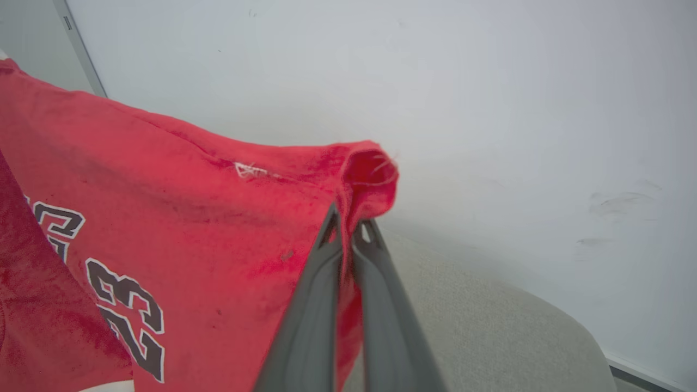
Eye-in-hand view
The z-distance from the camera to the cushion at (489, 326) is 34.8cm.
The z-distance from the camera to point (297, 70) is 54.5cm.
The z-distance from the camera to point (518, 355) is 32.4cm.
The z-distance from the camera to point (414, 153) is 53.7cm.
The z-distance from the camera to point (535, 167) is 45.4cm.
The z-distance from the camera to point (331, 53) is 49.4cm.
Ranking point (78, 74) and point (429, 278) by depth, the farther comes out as point (78, 74).
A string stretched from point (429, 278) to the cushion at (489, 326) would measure 9.7cm.
